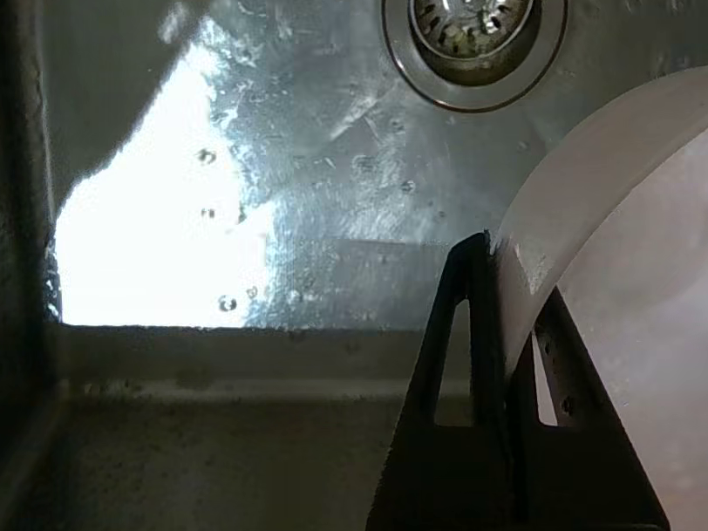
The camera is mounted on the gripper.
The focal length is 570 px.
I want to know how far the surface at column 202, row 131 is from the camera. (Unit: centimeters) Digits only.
33.4
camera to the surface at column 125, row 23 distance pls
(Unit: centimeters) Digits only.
31.0
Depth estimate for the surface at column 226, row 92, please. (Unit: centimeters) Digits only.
32.9
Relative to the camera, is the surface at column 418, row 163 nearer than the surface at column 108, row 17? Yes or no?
No
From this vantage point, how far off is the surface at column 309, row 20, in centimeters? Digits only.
32.3
